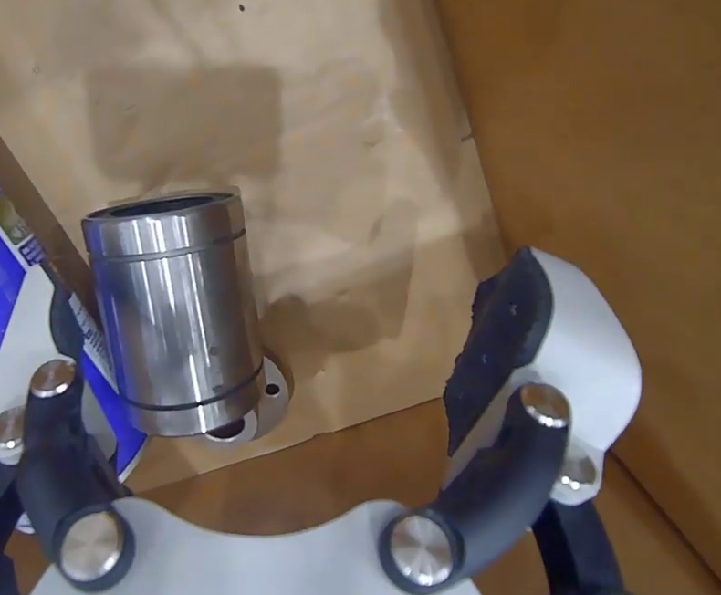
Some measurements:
How far off is the box at pixel (621, 56) from whoever took this picture?
(A) 14.6cm
(B) 7.9cm
(B)
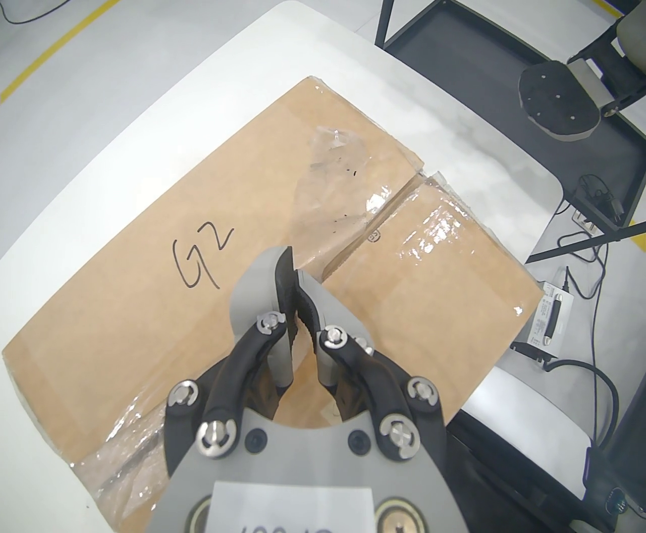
How far off is the white adapter at pixel (549, 312) from whoever took this picture?
(A) 81.5cm
(B) 166.0cm
(C) 338.1cm
(A)
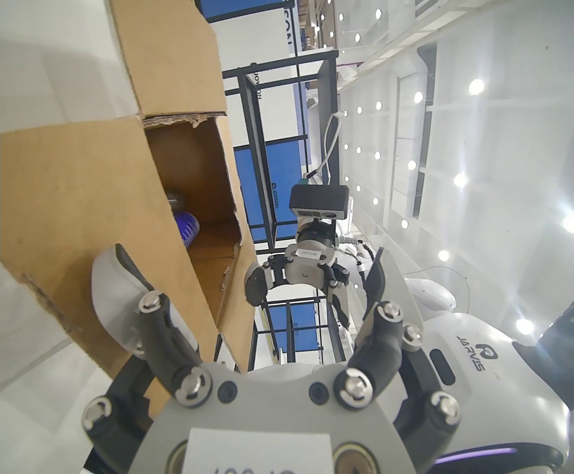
How far off is the spot at (311, 268) from whoever took this picture?
(A) 43.0cm
(B) 12.7cm
(C) 28.7cm
(D) 19.1cm
(C)
